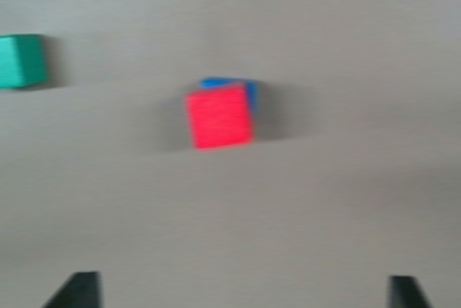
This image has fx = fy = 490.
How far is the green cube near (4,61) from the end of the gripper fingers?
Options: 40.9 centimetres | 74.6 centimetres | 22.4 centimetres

40.9 centimetres

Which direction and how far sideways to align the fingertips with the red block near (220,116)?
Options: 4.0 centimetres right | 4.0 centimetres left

4.0 centimetres left

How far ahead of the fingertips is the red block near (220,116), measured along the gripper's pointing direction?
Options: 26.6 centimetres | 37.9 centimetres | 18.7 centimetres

26.6 centimetres

